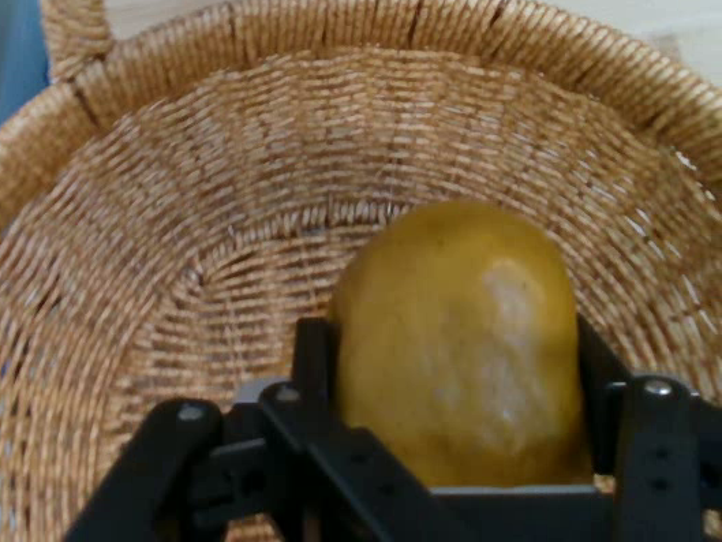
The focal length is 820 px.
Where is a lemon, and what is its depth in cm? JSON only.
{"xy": [456, 346], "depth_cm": 15.4}
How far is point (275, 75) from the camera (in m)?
0.252
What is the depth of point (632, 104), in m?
0.219
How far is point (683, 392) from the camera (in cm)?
13.0
